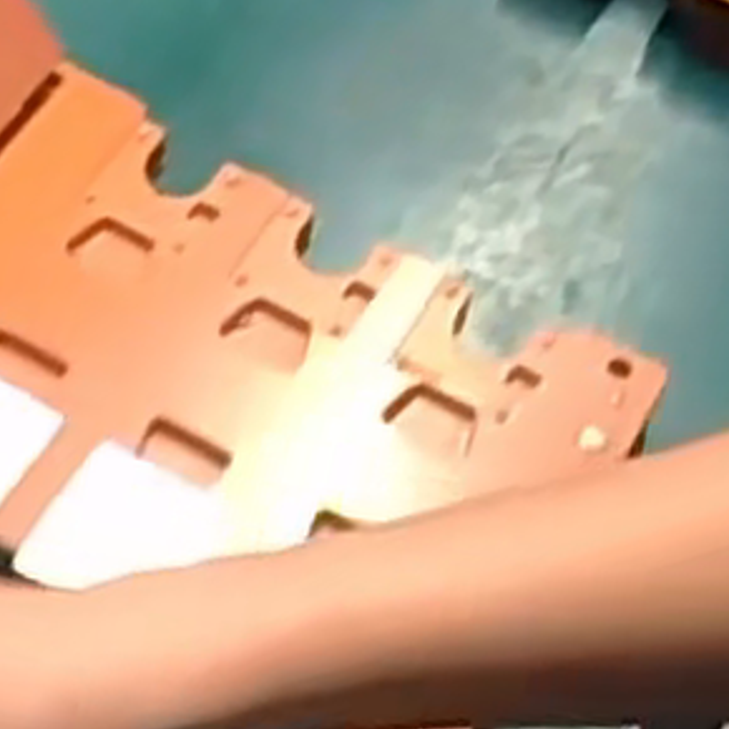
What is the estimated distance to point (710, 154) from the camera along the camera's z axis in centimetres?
68.2

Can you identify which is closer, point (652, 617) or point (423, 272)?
point (652, 617)

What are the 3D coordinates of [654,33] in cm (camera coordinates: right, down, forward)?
(11.0, -12.5, 70.8)

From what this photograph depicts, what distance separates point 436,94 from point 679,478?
27.9 centimetres

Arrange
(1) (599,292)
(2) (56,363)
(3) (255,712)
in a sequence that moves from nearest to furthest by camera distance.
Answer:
1. (3) (255,712)
2. (2) (56,363)
3. (1) (599,292)

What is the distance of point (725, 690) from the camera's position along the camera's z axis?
1.502 feet

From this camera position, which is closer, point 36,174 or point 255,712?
point 255,712

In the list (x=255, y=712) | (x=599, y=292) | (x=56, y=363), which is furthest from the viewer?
(x=599, y=292)

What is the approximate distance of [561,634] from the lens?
17.33 inches

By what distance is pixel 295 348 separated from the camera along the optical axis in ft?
1.955

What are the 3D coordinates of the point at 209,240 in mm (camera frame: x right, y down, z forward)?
(-51, -41, 613)

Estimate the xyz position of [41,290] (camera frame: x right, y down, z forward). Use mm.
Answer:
(-104, -24, 595)

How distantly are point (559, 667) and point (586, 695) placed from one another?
0.014 m

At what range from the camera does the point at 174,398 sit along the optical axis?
0.582 meters

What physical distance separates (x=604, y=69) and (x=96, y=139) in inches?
7.84

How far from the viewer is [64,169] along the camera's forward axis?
0.614 meters

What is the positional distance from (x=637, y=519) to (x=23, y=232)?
249 millimetres

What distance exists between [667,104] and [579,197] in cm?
5.5

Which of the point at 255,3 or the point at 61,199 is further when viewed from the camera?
the point at 255,3

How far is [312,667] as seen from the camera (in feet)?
1.395

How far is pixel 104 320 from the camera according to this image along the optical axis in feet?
1.951

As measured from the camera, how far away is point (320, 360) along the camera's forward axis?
59.3cm

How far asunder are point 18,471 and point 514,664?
18.8cm
